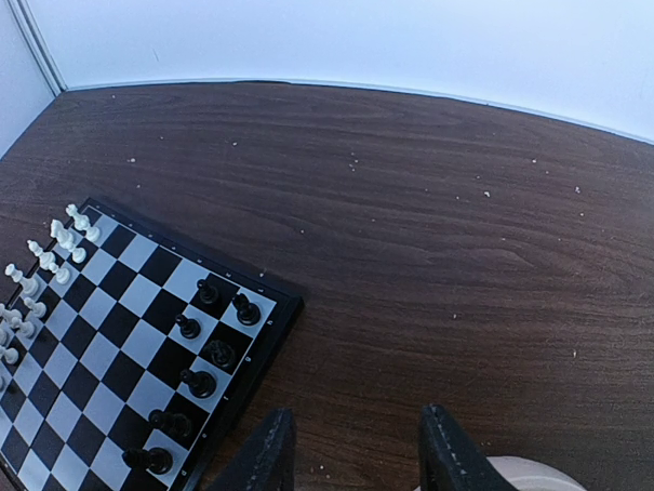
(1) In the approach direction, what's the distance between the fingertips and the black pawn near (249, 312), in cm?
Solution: Around 14.6 cm
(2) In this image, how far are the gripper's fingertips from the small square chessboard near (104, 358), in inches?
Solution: Around 9.8 in
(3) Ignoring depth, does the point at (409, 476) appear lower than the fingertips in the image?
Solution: Yes
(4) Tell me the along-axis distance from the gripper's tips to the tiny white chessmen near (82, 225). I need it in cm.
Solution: Around 22.3 cm
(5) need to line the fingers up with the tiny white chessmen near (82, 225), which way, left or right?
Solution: Left
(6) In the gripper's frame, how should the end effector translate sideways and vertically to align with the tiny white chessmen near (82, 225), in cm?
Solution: 28.1 cm to the left, then 3.4 cm down
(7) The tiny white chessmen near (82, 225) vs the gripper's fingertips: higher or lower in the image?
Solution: Higher
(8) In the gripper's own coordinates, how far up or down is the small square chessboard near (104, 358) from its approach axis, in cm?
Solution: 10.1 cm down
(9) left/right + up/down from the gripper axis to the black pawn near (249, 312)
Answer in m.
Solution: 0.076 m to the left, then 0.069 m down
